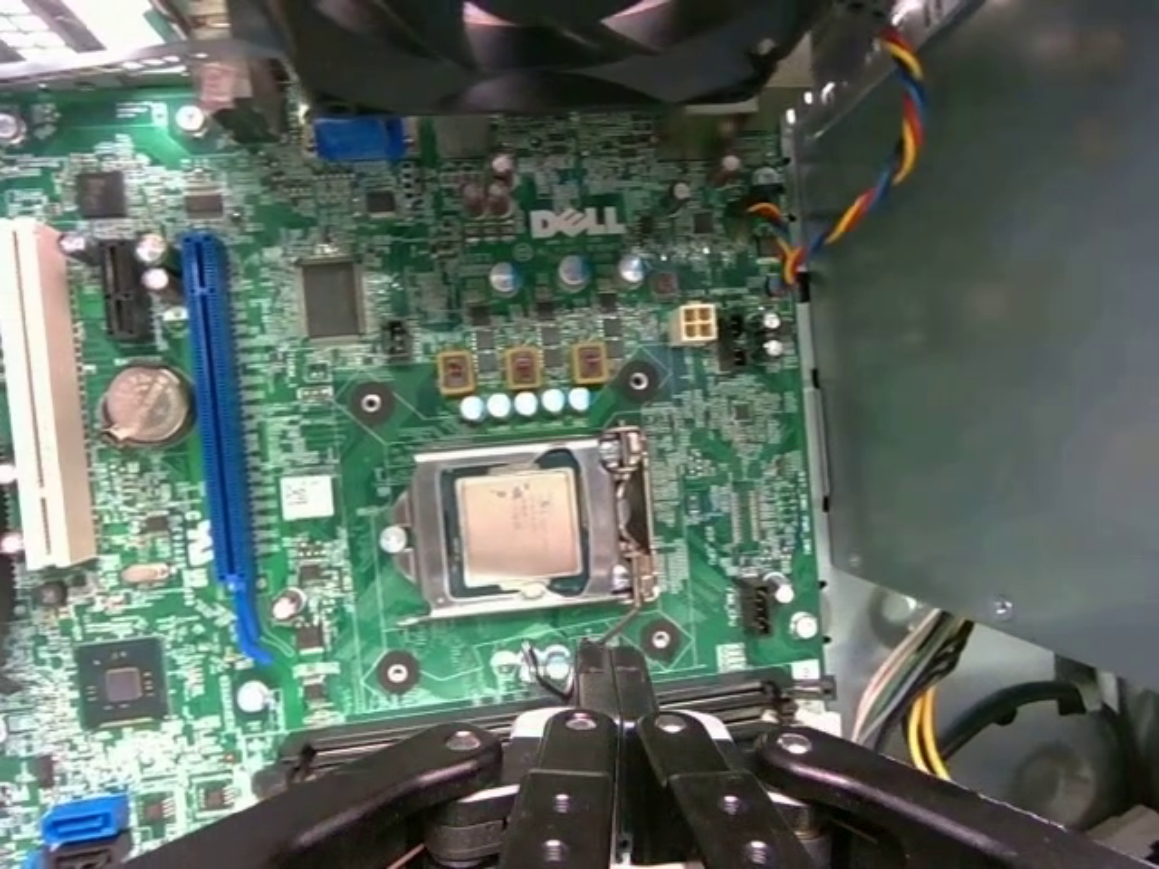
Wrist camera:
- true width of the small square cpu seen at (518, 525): 3.3 cm
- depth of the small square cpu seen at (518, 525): 19.7 cm
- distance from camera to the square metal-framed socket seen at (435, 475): 19.7 cm
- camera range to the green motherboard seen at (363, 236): 19.7 cm
